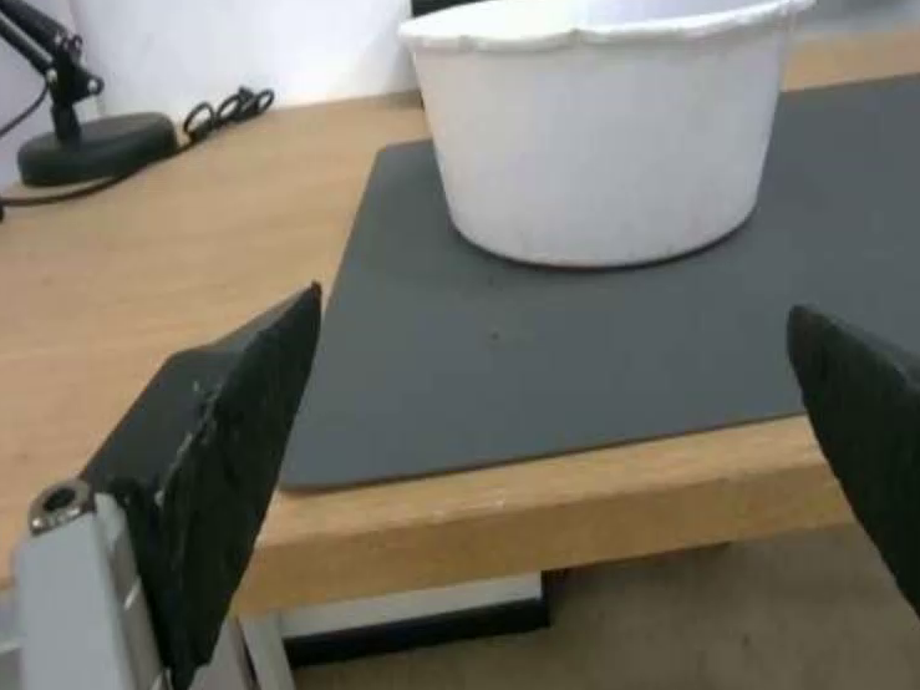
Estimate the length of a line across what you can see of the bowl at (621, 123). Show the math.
True size ≈ 18.8 cm
Edge pixels: (433, 142), (776, 109)
Size in the image = √((776 − 433)² + (142 − 109)²) = 345 px
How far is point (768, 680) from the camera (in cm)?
103.8
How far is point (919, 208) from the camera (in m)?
0.355
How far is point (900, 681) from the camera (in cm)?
101.4
